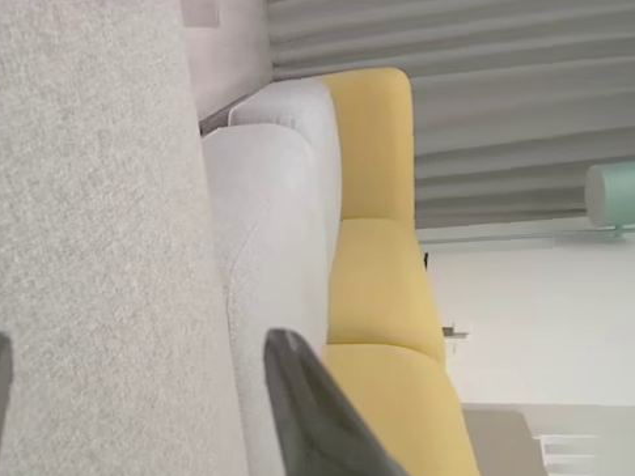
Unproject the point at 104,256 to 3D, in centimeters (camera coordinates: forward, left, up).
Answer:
(20.7, 7.0, -0.6)

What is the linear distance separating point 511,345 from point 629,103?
5.976 feet

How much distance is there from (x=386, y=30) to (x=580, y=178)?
1263 millimetres

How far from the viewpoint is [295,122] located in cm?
180.2

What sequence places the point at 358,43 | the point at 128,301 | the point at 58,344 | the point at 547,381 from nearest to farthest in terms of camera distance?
the point at 58,344 < the point at 128,301 < the point at 547,381 < the point at 358,43

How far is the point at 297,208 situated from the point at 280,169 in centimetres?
7.9

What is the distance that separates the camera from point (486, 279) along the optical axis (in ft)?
10.123

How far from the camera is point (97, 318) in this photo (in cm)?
19.7

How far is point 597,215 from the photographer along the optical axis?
3.352 metres

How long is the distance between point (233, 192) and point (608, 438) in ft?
5.351

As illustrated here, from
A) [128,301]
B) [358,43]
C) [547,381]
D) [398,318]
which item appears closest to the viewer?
[128,301]

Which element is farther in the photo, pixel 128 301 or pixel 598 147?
pixel 598 147

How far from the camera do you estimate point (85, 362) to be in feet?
0.611

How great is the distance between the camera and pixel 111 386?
202mm

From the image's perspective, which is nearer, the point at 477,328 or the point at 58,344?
the point at 58,344

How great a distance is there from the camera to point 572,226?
3.712 m

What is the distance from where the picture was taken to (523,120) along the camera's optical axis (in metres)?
3.726

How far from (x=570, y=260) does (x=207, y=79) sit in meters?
1.966

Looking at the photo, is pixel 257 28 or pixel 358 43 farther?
pixel 358 43

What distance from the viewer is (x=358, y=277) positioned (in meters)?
2.227

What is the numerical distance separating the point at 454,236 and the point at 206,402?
137.20 inches

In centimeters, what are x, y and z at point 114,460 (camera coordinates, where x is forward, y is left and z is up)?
(20.0, 6.5, -7.5)

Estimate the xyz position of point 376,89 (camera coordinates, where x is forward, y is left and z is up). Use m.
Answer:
(2.867, -0.221, 0.605)
